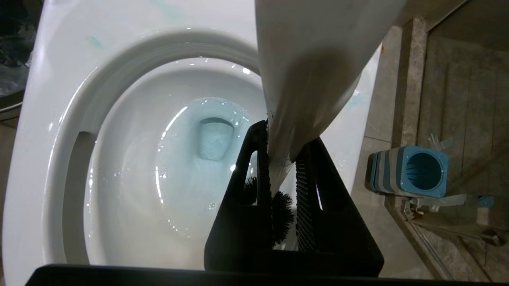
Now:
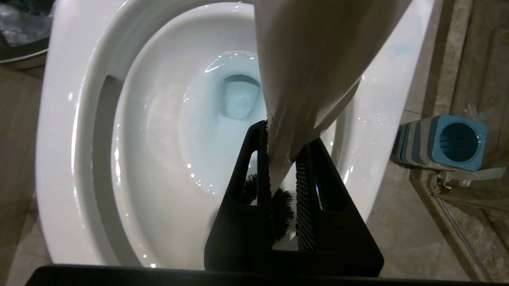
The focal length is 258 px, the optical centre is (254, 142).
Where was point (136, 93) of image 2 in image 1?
[111, 143]
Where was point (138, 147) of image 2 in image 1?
[113, 195]
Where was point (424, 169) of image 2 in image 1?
[396, 195]
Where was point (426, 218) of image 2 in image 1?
[404, 243]
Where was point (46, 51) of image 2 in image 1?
[21, 103]
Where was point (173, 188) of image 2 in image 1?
[148, 234]
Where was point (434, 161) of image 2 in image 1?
[402, 190]
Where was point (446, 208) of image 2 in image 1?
[421, 232]
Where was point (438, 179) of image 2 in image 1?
[411, 205]
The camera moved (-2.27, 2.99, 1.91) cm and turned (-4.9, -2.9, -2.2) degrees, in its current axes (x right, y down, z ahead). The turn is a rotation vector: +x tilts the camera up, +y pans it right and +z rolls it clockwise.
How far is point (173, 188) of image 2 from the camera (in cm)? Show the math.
In image 1: (148, 234)
Lens distortion: small
Without the rotation = (148, 234) rotated by (4.9, 2.9, 2.2) degrees = (163, 205)
Parallax in y = 205 - 188 = 17 px
Pixels from centre = 205 - 142 = 63 px
Depth = (focal length × move down - pixels from centre × move ahead) / parallax = (258 × 2.99 - 63 × 1.91) / 17 = (771.42 - 120.33) / 17 = 651.09 / 17 = 38.3 cm
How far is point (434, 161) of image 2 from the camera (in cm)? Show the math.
In image 1: (402, 190)
Lens distortion: small
Without the rotation = (402, 190) rotated by (4.9, 2.9, 2.2) degrees = (416, 175)
Parallax in x = 416 - 434 = -18 px
Pixels from centre = 416 - 254 = 162 px
Depth = (focal length × move right - pixels from centre × move ahead) / parallax = (258 × (-2.27) - 162 × 1.91) / (-18) = (-585.66 - 309.42) / (-18) = -895.08 / (-18) = 49.7 cm
